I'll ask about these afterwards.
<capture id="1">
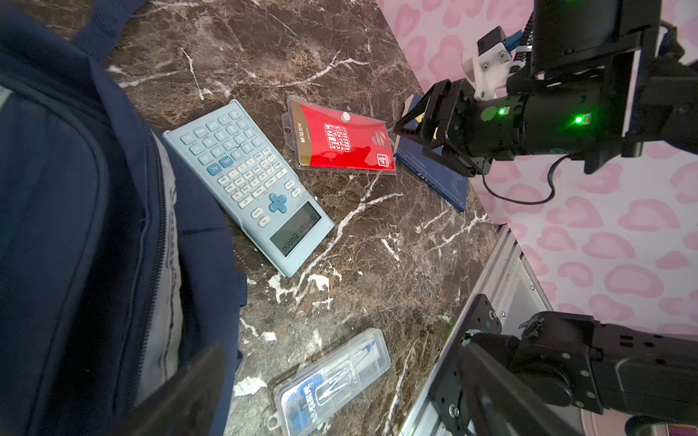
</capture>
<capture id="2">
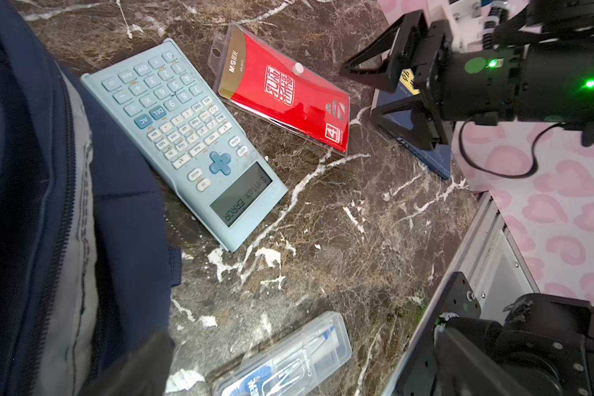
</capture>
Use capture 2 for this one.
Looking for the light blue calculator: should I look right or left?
left
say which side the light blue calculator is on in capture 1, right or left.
left
